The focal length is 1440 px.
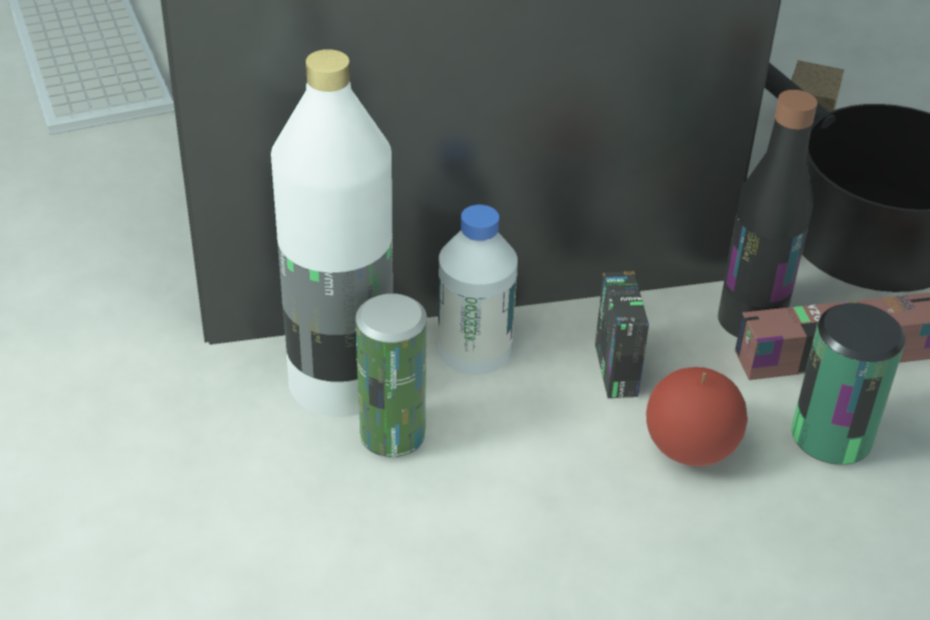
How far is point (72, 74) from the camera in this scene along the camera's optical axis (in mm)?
1520

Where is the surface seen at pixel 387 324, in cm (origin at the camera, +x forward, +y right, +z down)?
(106.4, -5.8, 1.0)

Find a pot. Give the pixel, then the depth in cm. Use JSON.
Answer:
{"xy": [872, 170], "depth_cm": 142.2}

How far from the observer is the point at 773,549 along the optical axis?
1.085 metres

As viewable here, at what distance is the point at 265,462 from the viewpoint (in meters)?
1.138

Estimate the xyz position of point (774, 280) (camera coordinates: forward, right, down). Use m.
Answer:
(1.213, 0.261, -0.025)

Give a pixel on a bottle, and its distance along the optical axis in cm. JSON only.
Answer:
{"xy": [477, 295], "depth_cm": 116.0}

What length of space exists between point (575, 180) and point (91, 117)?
21.68 inches

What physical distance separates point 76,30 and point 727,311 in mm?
799

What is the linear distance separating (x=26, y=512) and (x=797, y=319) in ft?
2.112

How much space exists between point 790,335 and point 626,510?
8.55 inches

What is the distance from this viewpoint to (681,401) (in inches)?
43.52

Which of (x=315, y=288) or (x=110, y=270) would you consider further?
(x=110, y=270)

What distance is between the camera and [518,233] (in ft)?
4.034

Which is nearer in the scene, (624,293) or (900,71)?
(624,293)

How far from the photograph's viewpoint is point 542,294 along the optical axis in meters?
1.282

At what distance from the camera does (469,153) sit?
1.162m

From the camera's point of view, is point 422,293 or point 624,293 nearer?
point 624,293

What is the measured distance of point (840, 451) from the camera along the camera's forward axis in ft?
3.731
